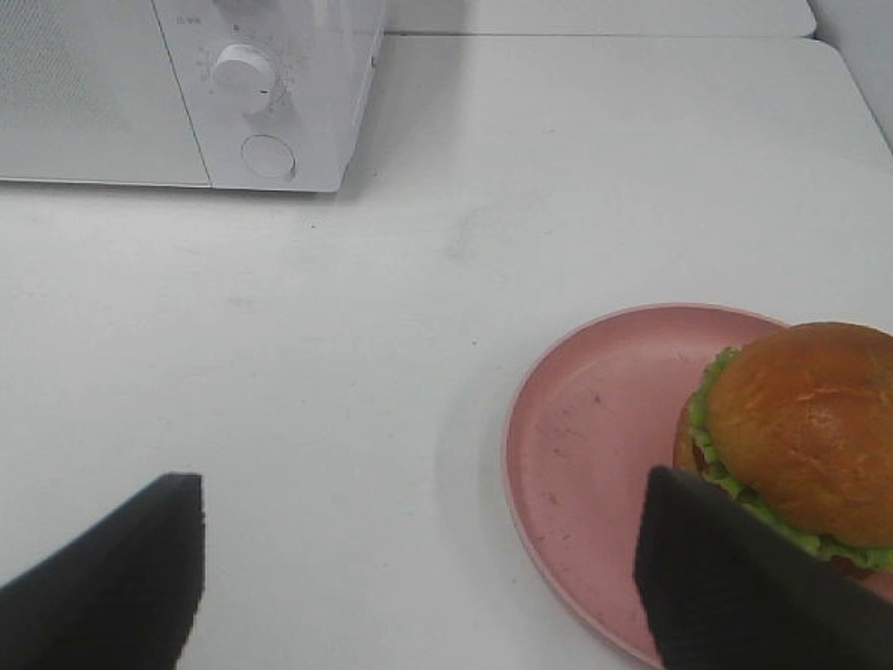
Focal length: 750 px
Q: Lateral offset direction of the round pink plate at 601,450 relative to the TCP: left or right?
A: Right
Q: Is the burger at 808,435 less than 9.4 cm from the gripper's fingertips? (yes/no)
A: No
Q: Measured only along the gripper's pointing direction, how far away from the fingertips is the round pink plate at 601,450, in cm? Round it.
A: 25 cm
